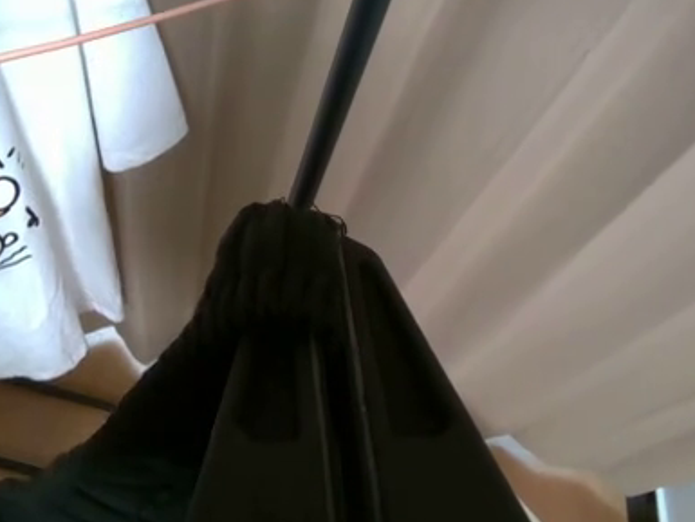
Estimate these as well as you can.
- depth excess of the spot at pixel x=361, y=226 over the spot at pixel x=264, y=20 (cm): 28
- the spot at pixel x=672, y=102-to-spot at pixel x=533, y=214 depth gap (cm): 17
- estimated depth of the spot at pixel x=472, y=264 (cm): 85
- the spot at pixel x=4, y=360 observed depth (cm): 79
- the spot at pixel x=345, y=255 camera distance (cm): 11
